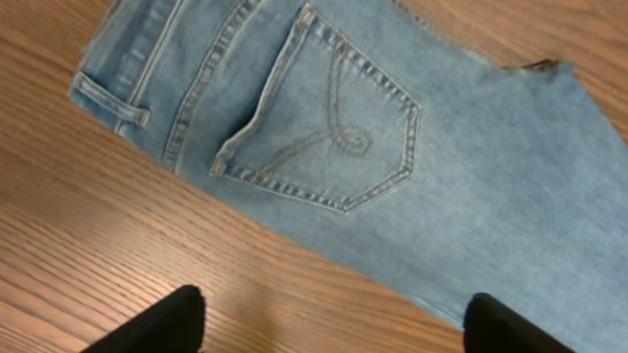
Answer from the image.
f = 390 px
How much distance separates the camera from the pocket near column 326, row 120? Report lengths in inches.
13 inches
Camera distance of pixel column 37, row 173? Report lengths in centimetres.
31 centimetres
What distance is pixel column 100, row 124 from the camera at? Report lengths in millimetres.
307 millimetres
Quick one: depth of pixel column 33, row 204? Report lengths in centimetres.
32 centimetres
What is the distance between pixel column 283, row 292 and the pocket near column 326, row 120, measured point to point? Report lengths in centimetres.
16 centimetres
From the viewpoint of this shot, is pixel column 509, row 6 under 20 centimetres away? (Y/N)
N
